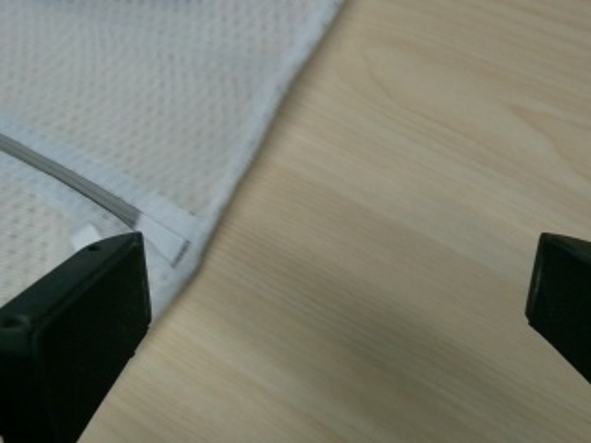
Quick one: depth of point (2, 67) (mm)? 207
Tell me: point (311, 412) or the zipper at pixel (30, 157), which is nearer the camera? point (311, 412)
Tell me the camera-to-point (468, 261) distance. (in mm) 155
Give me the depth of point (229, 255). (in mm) 167
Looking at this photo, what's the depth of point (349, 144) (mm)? 175
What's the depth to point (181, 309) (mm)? 164
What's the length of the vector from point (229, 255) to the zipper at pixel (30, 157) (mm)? 111
